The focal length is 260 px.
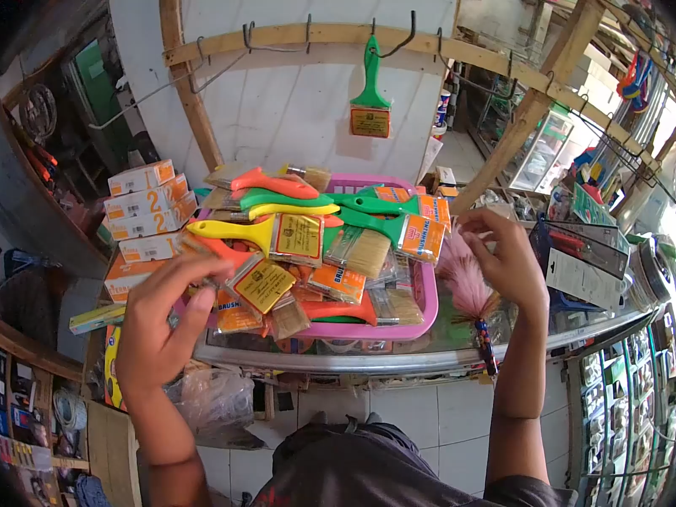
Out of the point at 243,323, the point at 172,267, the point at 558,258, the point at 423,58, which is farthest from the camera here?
the point at 558,258

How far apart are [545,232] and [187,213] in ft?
3.00

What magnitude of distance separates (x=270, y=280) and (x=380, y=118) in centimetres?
33.3

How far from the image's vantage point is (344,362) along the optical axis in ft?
1.45

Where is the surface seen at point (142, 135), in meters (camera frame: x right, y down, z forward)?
(-0.529, -0.320, 0.498)

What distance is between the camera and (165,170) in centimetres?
49.9

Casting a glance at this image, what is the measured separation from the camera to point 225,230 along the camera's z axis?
334mm

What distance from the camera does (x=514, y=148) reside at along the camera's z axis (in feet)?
1.58

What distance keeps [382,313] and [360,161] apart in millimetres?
387

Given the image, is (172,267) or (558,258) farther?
(558,258)

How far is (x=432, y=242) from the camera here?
38.0 centimetres

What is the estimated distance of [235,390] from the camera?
60.9cm

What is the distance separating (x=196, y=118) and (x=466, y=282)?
0.67 meters

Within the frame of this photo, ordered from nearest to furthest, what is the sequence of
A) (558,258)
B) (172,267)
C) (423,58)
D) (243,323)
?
1. (172,267)
2. (243,323)
3. (423,58)
4. (558,258)

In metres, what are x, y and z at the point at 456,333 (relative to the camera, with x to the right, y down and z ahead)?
(0.299, 0.201, 0.588)

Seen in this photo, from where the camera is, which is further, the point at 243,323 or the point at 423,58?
the point at 423,58

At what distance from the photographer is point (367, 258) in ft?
1.15

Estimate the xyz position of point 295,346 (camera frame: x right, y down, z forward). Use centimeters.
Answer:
(-10.1, 21.7, 58.0)

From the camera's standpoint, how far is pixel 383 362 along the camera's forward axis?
1.436 feet

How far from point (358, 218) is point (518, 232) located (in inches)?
9.13

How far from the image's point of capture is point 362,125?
433mm

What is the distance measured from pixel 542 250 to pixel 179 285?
74.9 cm
